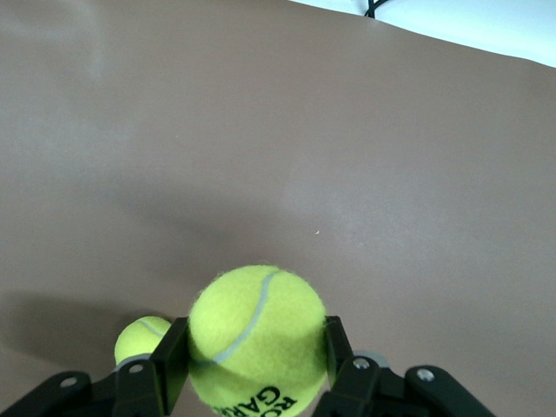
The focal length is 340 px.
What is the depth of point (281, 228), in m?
0.405
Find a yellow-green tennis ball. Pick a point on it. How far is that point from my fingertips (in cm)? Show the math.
Where the fingertips would meet: at (257, 332), depth: about 16.4 cm
Yellow-green tennis ball: at (257, 351), depth: about 12.3 cm
Ahead = object depth - fingertip depth = 12.3 - 16.4 = -4.1 cm
Right of the fingertips: about 0.3 cm
Down from the fingertips: about -0.8 cm
Total distance = sqrt(ahead^2 + right^2 + down^2) = sqrt((-4.1)^2 + 0.3^2 + (-0.8)^2) = 4.2 cm
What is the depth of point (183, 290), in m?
0.411
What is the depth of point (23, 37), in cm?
43.4
